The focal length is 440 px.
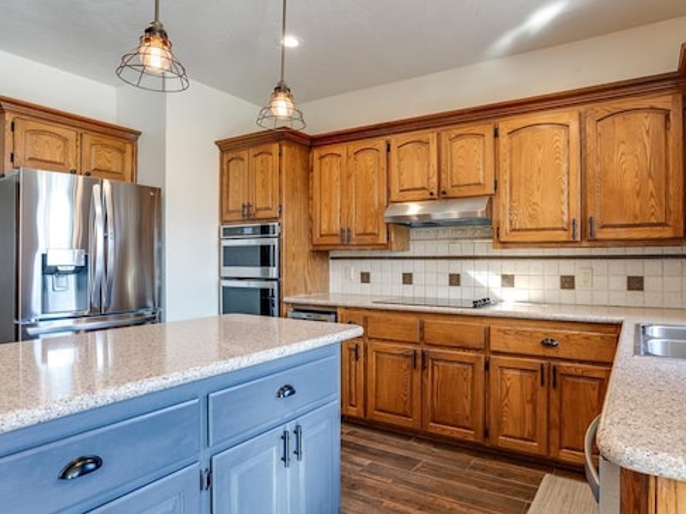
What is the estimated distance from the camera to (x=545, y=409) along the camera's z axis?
97.8 inches

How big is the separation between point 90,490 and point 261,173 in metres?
2.93

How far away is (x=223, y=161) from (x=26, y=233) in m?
1.62

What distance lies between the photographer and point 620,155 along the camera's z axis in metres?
2.50

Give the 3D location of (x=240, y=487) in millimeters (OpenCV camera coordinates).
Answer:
(-322, 732, 1427)

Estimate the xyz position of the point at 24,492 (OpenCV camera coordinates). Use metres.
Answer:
(-0.65, 0.48, 0.96)

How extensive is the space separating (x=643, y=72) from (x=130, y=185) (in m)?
3.60

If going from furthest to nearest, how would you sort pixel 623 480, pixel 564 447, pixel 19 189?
pixel 19 189, pixel 564 447, pixel 623 480

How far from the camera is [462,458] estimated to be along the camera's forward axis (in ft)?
8.79

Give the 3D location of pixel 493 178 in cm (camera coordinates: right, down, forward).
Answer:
(101, -53, 292)

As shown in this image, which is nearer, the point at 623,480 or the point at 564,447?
the point at 623,480

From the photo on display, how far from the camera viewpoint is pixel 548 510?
2074 mm

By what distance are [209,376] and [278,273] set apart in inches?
88.1

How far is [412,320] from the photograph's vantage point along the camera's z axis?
297 cm

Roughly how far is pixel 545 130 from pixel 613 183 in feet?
1.73

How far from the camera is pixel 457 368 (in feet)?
9.15

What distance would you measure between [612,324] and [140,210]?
324 centimetres

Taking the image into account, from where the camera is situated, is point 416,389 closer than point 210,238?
Yes

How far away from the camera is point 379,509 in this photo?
7.06 feet

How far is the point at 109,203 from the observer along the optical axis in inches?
128

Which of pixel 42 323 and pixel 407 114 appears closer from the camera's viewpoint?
pixel 42 323

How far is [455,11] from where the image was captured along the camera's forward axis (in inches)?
105

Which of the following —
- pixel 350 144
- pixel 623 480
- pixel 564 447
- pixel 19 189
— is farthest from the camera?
pixel 350 144
